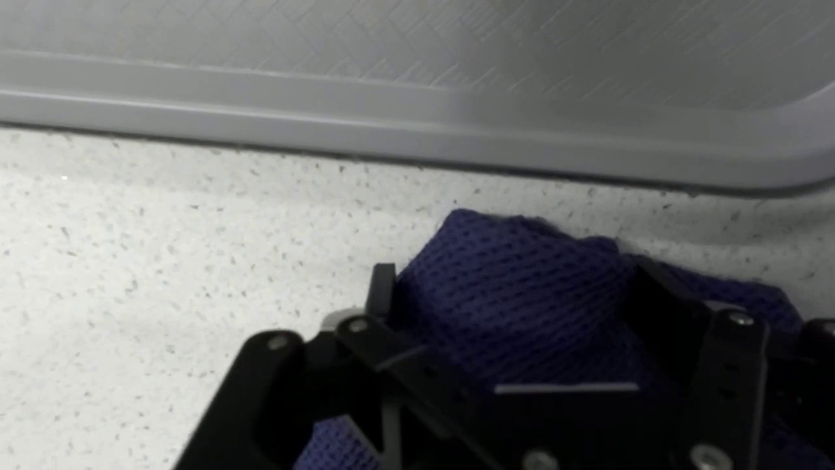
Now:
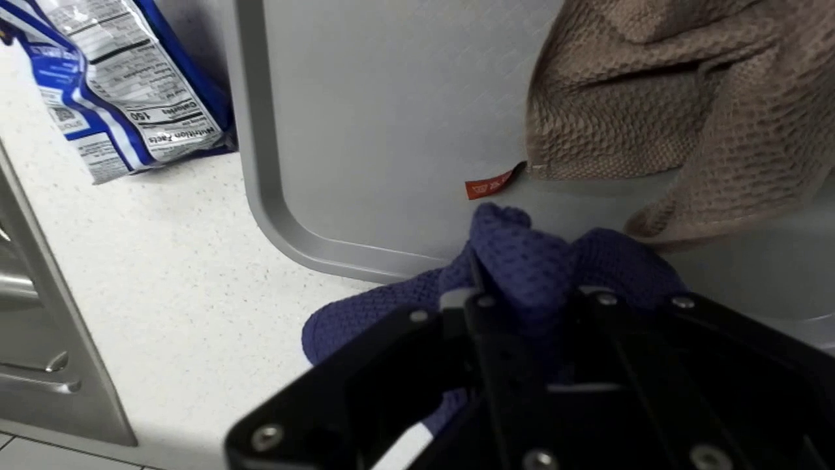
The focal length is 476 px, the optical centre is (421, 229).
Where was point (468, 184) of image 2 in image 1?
out of view
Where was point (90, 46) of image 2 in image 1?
out of view
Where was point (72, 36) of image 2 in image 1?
out of view
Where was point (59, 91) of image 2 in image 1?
out of view
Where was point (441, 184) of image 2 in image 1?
out of view
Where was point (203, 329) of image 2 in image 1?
out of view
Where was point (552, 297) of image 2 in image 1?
moved
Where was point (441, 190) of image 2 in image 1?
out of view
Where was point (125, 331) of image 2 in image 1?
out of view
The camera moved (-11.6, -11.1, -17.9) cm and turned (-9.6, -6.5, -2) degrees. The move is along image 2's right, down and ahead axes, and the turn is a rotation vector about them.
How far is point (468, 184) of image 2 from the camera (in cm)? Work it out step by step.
Same point in image 1: out of view, so can't triangulate
Depth by eye ≈ 29.9 cm
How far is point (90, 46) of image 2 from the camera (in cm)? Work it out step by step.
Same point in image 1: out of view, so can't triangulate
Depth by eye ≈ 25.7 cm
